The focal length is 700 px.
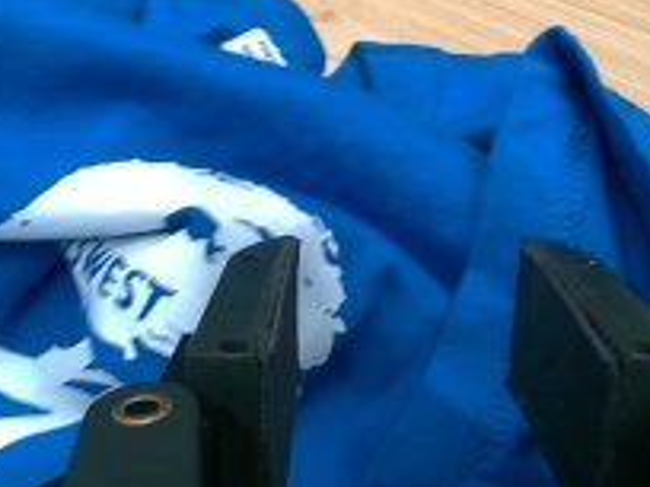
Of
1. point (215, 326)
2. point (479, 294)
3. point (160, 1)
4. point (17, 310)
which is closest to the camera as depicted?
point (215, 326)

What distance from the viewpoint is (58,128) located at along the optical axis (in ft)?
0.44

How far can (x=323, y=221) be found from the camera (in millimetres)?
119

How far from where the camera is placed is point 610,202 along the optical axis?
0.12 meters

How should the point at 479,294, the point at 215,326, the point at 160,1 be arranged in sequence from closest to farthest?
the point at 215,326 < the point at 479,294 < the point at 160,1

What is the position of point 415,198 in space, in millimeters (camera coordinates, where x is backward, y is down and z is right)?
(-120, -8, 16)

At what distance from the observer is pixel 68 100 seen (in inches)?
5.23

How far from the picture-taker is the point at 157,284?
112 millimetres

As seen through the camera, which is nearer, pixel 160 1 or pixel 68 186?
pixel 68 186

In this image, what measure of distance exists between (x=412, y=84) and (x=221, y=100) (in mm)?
61

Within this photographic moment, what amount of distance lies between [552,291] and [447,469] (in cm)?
3.2

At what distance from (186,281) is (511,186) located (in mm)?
55

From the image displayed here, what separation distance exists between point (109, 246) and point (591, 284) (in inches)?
3.37

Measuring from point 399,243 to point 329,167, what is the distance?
0.74 inches

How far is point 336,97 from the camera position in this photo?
12.5 centimetres

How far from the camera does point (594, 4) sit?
0.707 ft

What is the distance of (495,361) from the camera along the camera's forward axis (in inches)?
4.14

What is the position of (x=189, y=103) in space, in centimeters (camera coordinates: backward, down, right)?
(-12.8, -2.6, -2.5)

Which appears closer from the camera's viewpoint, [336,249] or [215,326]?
[215,326]

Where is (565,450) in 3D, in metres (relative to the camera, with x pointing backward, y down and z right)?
(-0.079, 0.024, 0.028)

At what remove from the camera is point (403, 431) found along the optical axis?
0.336 feet

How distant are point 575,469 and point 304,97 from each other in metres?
0.08

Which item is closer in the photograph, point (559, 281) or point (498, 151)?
point (559, 281)
